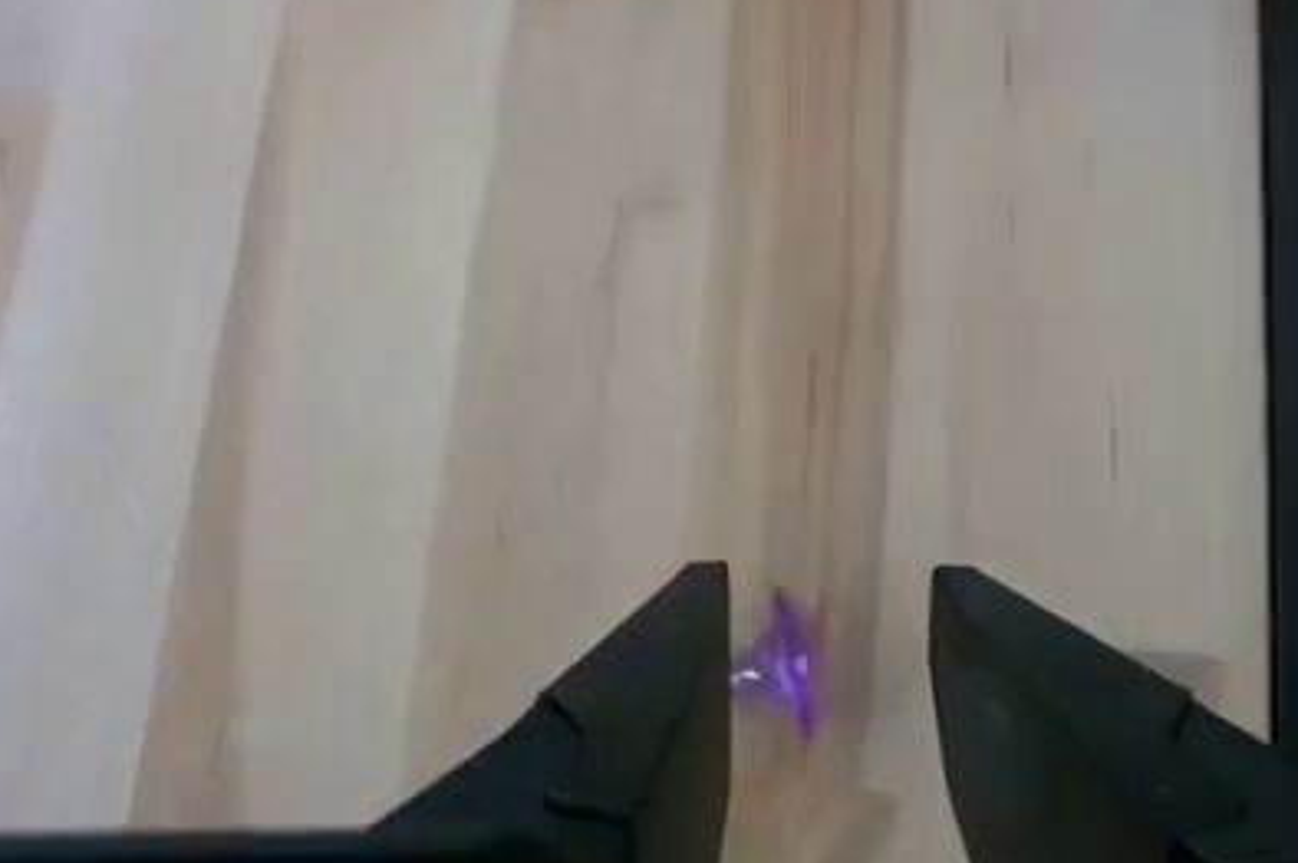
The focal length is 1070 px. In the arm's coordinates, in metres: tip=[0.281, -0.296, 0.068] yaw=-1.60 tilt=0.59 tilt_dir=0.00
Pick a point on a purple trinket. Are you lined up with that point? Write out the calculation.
Purple trinket: pixel (779, 667)
Going straight down, the gripper lands at: (808, 639)
Error right in the picture ≈ -0.005 m
Error up in the picture ≈ -0.005 m
Picture right, in the arm's axes = (cos(yaw), sin(yaw)) = (cos(-1.60), sin(-1.60)) = (-0.029, -1.000)
Picture up, in the arm's axes = (-sin(yaw), cos(yaw)) = (1.000, -0.029)
Move = error right × picture right + error up × picture up = -0.005 × (-0.029, -1.000) + (-0.005) × (1.000, -0.029) = (-0.005, 0.005) m
New position = tip + move = (0.281, -0.296) + (-0.005, 0.005) = (0.276, -0.291) m
Length of the move = √((-0.005)² + 0.005²) = 0.007 m
Lined up (within 0.02 m)? 0.007 < 0.02, so yes
